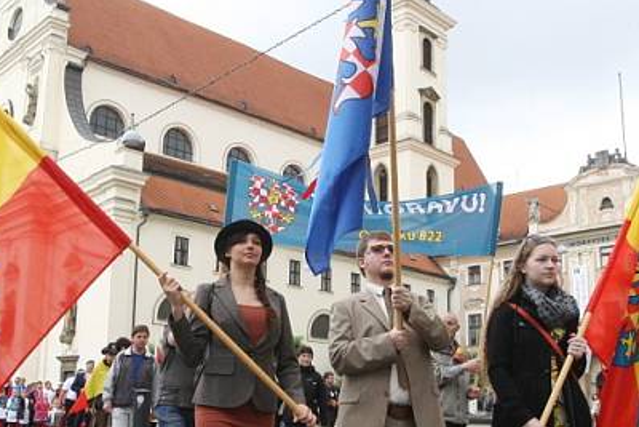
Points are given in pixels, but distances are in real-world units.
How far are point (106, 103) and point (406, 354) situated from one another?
121 ft

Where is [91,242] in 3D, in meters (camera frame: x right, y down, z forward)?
(-1.27, 0.16, 4.26)

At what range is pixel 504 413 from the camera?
3.89m

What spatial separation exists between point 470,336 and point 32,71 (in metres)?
34.6

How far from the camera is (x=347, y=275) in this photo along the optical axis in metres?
43.1

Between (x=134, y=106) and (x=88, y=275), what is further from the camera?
(x=134, y=106)

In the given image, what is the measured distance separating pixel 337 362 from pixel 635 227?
7.76 ft

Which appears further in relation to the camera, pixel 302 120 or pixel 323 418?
pixel 302 120

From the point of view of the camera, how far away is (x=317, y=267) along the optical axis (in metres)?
4.74

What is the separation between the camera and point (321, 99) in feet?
172

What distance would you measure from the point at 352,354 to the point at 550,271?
1208 mm

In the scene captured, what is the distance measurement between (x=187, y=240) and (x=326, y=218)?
3171 cm

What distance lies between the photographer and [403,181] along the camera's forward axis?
4747 centimetres

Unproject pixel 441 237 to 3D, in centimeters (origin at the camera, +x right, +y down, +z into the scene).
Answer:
(160, 32, 1023)

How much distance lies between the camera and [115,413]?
30.4ft

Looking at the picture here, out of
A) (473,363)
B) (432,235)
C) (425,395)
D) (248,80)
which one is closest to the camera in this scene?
(425,395)

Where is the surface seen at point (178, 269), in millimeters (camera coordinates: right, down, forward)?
(-6387, 2526, 34453)

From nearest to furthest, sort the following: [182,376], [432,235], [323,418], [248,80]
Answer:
[182,376] → [432,235] → [323,418] → [248,80]

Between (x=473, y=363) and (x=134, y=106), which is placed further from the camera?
(x=134, y=106)

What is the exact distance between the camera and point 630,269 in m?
4.93

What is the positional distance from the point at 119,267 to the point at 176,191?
618 centimetres

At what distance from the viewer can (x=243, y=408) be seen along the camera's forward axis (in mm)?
3617

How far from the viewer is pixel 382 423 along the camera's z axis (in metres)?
3.64
